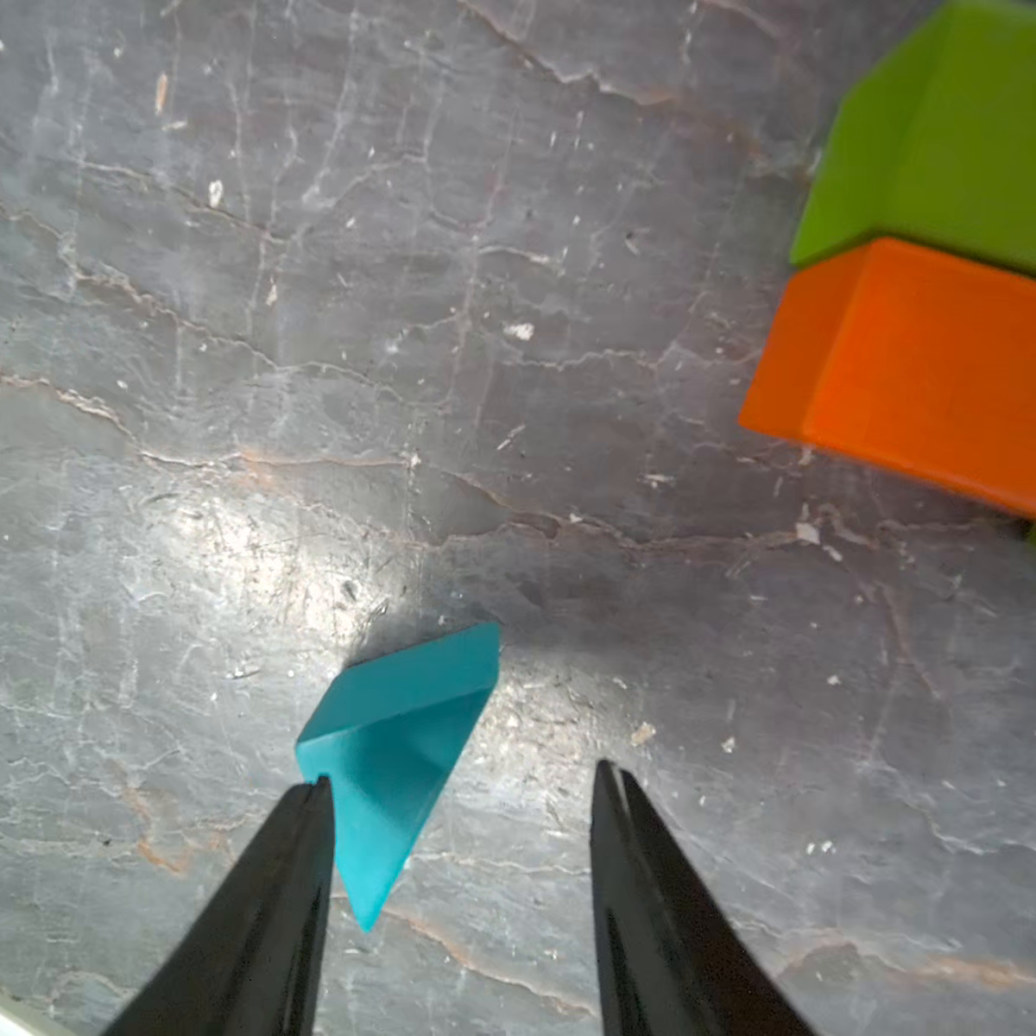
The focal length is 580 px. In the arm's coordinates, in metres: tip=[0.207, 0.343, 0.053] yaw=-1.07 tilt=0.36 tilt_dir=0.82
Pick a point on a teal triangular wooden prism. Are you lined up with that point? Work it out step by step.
Teal triangular wooden prism: at (399, 754)
Where the gripper would land: (488, 710)
Gap right in the picture: about -0.015 m
Gap up in the picture: about 0.007 m (measured parallel to the ground, though from here the point appears below the landing spot)
Picture right, in the arm's axes = (cos(yaw), sin(yaw)) = (cos(-1.07), sin(-1.07)) = (0.480, -0.877)
Picture up, in the arm's axes = (-sin(yaw), cos(yaw)) = (0.877, 0.480)
Move = gap right * picture right + gap up * picture up = -0.015 * (0.480, -0.877) + 0.007 * (0.877, 0.480) = (-0.001, 0.017) m
Target = tip + move = (0.207, 0.343) + (-0.001, 0.017) = (0.206, 0.360) m
Length of the move = sqrt((-0.001)^2 + 0.017^2) = 0.017 m
Lined up (within 0.02 m)? 0.017 < 0.02, so yes
